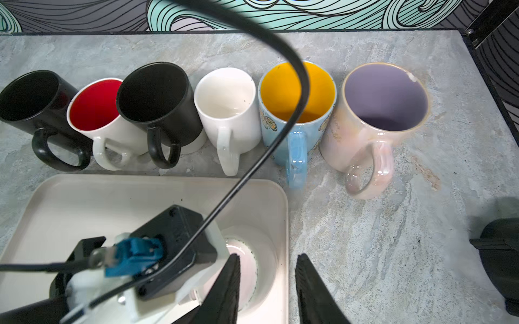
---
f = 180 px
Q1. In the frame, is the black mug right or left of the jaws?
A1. left

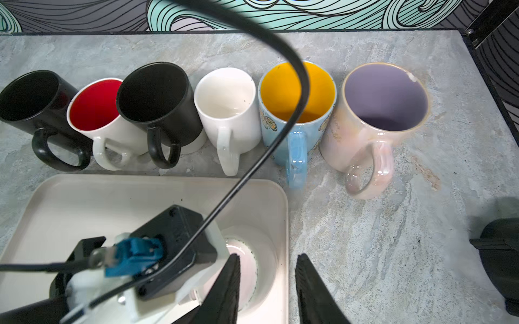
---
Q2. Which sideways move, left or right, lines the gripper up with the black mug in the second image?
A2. left

